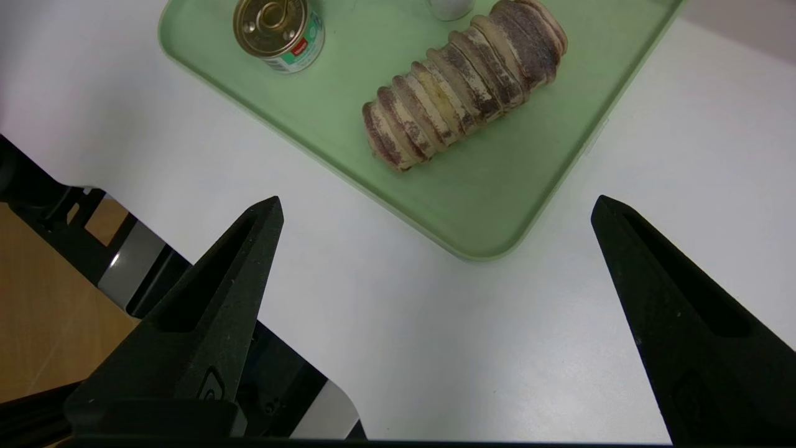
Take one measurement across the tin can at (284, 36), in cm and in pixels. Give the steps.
Physical size ≈ 7.0 cm
Edges: (235, 36), (324, 36)
Size in pixels = 324 - 235 = 89 px
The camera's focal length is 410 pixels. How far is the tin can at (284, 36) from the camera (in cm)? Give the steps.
Depth = focal length * physical size / size in pixels = 410 * 7.0 / 89 = 32.2 cm
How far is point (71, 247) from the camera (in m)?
0.529
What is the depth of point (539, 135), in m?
0.296
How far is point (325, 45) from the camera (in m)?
0.341
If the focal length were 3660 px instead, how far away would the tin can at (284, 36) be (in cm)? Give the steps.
Depth = focal length * physical size / size in pixels = 3660 * 7.0 / 89 = 287.9 cm
